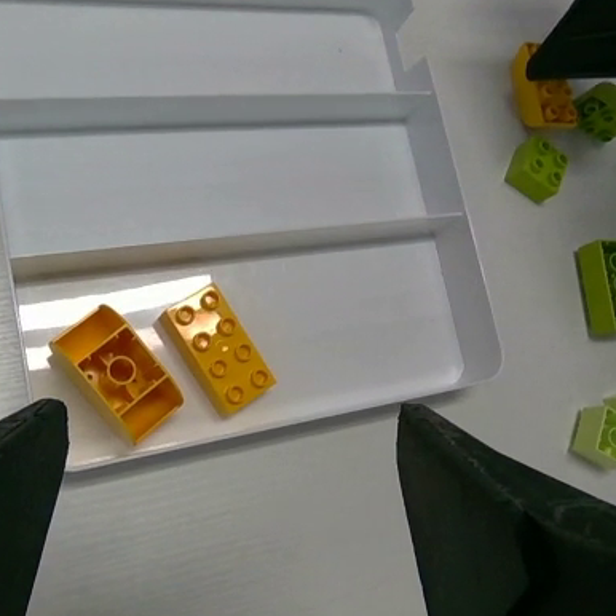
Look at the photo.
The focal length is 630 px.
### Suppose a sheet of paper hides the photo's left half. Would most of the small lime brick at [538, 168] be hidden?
No

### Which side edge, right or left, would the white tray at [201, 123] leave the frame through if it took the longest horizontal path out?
Right

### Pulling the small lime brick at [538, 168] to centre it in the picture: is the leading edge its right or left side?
Left

